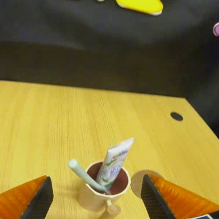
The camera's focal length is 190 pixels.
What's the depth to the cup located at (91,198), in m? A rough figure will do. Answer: Maybe 0.26m.
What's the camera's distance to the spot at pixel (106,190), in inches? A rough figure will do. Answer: Estimated at 11in.
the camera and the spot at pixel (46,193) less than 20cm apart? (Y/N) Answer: Y
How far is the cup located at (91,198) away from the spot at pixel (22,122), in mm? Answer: Roughly 301mm.
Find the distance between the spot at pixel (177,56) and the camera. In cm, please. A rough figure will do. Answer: The depth is 61cm.
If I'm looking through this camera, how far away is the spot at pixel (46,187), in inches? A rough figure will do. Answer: Around 5in.
